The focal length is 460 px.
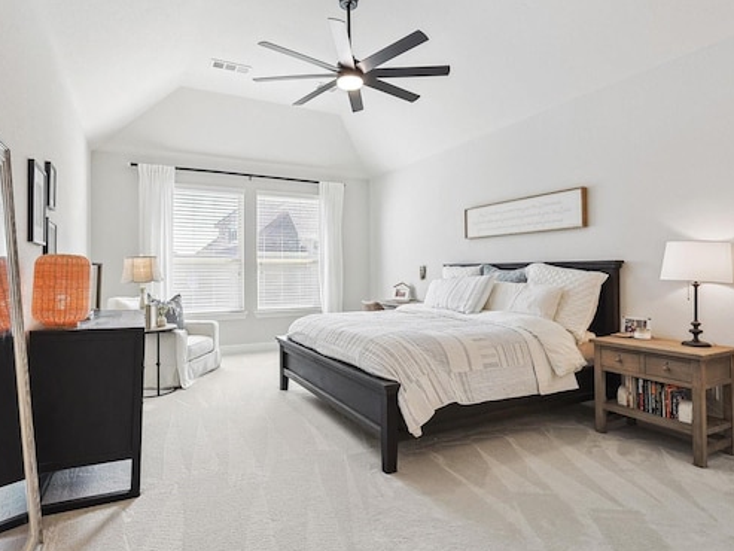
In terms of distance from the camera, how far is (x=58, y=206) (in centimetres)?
330

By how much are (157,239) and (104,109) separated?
5.65 feet

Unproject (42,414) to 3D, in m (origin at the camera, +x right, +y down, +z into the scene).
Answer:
(-1.54, 0.66, 2.17)

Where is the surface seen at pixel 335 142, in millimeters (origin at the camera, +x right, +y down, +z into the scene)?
(-453, -1926, 6612)

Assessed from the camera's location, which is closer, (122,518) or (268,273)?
(122,518)

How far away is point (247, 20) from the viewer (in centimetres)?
389

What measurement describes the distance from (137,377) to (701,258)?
3.34 meters

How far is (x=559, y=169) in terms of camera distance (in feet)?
13.9

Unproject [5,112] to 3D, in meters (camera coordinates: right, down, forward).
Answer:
(-1.60, -0.72, 2.00)

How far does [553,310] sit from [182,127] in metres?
4.73

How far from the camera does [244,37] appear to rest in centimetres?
421

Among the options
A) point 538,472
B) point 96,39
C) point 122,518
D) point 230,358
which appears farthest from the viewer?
point 230,358

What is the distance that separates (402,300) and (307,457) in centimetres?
347

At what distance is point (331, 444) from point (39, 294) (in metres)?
1.89

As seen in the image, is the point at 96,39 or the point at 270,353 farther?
the point at 270,353

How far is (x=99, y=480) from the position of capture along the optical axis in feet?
8.35

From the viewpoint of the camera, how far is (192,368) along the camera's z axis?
468 centimetres

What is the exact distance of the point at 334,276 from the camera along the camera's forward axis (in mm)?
6846

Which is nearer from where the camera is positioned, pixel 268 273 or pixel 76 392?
pixel 76 392

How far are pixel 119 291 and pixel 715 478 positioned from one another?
19.1 feet

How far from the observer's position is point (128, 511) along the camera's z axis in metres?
2.21

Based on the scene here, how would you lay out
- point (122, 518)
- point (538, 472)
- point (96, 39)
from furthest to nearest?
point (96, 39) → point (538, 472) → point (122, 518)

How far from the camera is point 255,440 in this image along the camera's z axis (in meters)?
3.13
